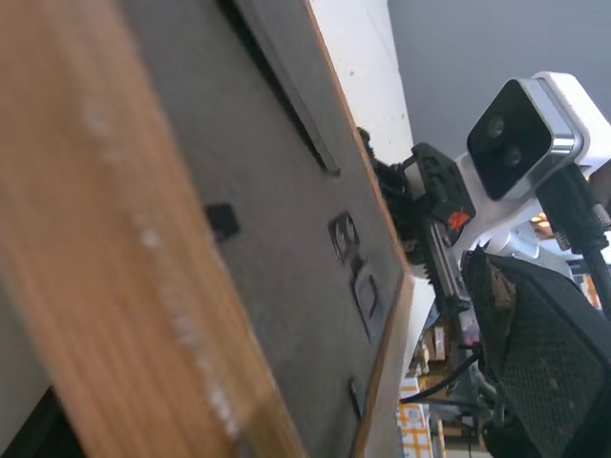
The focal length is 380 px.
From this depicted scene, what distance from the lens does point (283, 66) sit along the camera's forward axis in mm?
91

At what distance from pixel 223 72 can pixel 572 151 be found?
0.129 metres

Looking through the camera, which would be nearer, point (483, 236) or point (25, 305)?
point (25, 305)

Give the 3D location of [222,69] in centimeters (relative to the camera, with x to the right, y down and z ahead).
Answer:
(-1.5, -3.0, 7.0)

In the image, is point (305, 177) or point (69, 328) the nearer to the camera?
point (69, 328)

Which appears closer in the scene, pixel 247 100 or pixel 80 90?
pixel 80 90

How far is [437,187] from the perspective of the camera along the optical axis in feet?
0.617

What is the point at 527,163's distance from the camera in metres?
0.145

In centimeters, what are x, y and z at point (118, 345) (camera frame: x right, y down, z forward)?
(-2.1, 1.3, 4.2)

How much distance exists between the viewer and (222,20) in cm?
8.0

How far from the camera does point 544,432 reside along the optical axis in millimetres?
72

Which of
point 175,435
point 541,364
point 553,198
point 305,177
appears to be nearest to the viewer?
point 175,435

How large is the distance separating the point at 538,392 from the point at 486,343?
16 millimetres

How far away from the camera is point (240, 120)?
78 millimetres

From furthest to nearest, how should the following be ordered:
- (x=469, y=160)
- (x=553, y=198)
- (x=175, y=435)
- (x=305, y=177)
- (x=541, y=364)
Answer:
(x=469, y=160) > (x=553, y=198) > (x=305, y=177) > (x=541, y=364) > (x=175, y=435)

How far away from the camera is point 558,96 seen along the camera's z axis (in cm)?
14.3

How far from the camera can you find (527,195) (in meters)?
0.157

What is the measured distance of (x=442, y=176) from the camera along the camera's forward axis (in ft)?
0.628

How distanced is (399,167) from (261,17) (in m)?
0.133

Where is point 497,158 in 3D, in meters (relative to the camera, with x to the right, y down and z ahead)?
(0.083, -0.031, 0.162)
